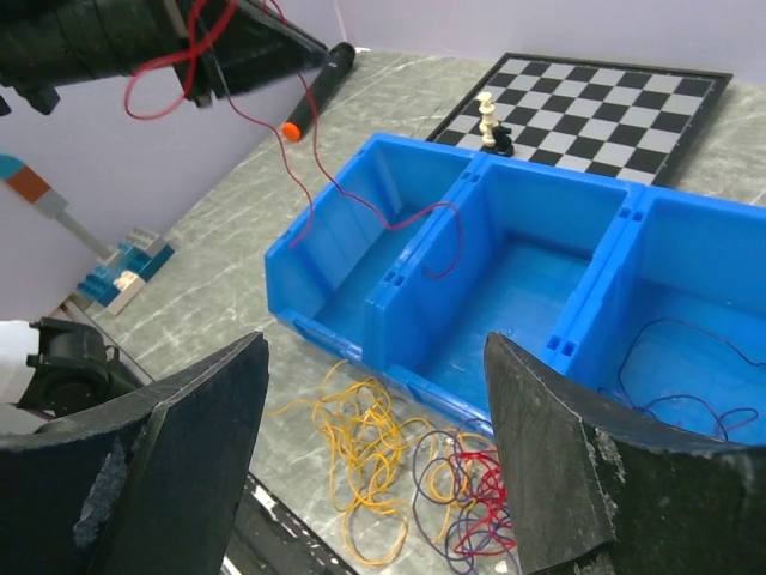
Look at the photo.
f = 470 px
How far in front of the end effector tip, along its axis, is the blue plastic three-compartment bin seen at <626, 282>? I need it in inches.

Roughly 7 in ahead of the tips.

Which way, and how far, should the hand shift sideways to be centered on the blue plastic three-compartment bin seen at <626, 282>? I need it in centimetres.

20 cm to the right.

